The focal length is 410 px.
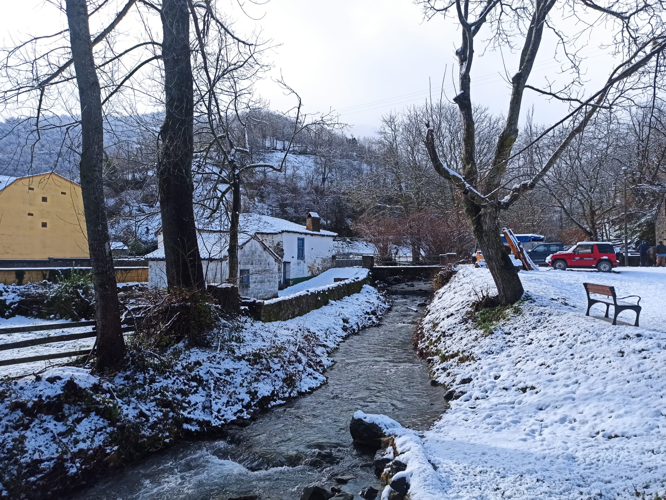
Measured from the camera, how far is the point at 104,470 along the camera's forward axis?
211 inches

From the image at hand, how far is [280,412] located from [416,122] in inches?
1311

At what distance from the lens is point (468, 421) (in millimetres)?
6188

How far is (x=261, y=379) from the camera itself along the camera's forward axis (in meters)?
8.25

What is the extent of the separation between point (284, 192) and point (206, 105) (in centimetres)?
4204

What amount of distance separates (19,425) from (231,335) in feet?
13.7

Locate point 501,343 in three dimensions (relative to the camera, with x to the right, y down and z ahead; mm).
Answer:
(3527, 1942, 8492)

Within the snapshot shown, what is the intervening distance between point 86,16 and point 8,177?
2455cm

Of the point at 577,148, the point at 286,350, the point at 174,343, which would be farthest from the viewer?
the point at 286,350

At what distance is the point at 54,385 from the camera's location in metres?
5.68

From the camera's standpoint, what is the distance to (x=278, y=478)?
5281 millimetres

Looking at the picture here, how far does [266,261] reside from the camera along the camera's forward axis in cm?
1992

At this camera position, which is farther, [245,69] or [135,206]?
[135,206]

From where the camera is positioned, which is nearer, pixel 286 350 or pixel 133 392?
pixel 133 392

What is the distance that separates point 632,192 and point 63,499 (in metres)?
22.7

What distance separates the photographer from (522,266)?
55.5 ft

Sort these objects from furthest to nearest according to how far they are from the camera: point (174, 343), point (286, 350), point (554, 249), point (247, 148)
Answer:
point (554, 249) > point (247, 148) > point (286, 350) > point (174, 343)

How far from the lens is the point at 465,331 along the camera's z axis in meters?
10.1

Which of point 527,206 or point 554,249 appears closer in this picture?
point 554,249

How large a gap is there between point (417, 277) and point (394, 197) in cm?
1118

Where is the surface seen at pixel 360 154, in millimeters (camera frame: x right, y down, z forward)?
(4319, -14850, 63188)

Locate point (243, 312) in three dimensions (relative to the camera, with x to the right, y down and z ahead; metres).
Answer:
(-2.28, 1.60, 10.39)

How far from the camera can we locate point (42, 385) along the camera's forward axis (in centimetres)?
563
